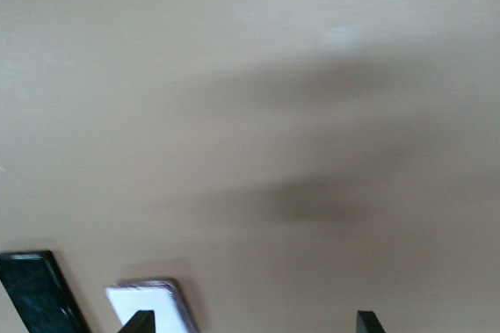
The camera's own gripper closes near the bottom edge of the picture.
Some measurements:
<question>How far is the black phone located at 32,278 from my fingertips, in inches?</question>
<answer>Roughly 12.9 inches</answer>
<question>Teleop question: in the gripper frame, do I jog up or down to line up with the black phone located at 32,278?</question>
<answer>Down</answer>
